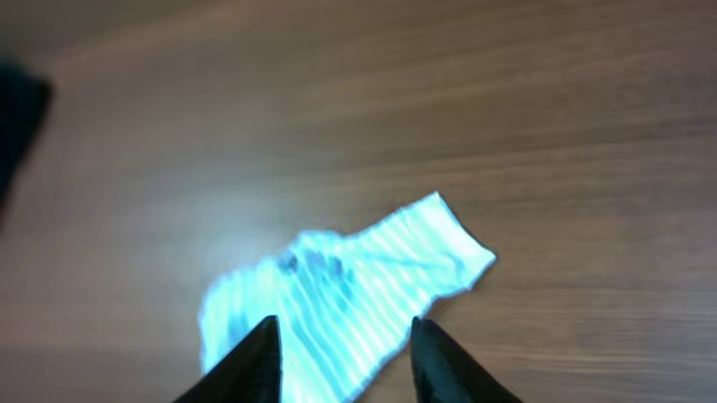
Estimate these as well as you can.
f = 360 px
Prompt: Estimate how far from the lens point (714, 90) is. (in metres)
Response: 0.245 metres.

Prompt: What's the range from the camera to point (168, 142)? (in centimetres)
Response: 39.1 centimetres.

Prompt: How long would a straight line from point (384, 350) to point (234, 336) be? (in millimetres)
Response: 110 millimetres.

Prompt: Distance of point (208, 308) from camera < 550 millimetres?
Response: Yes.

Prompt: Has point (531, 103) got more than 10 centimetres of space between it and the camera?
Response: Yes.

